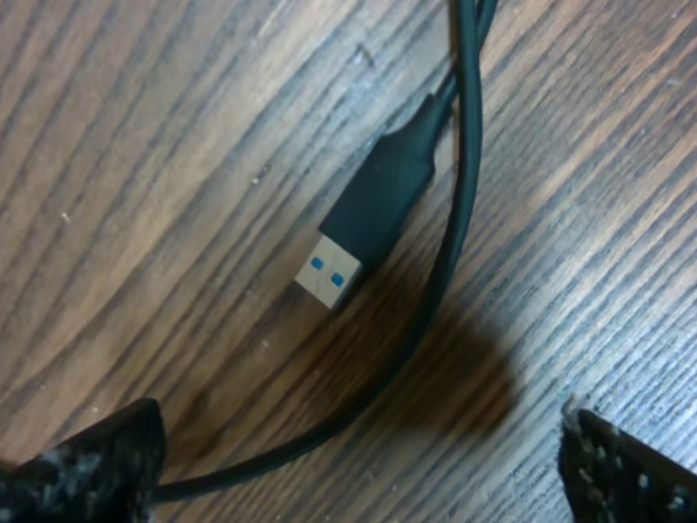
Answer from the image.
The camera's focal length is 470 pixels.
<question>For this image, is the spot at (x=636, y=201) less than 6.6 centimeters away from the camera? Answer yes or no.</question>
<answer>No.</answer>
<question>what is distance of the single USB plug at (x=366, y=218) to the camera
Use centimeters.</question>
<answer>Roughly 10.7 centimeters from the viewpoint.</answer>
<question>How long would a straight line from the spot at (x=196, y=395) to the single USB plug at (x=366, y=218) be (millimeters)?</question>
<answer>60 millimeters or so.</answer>
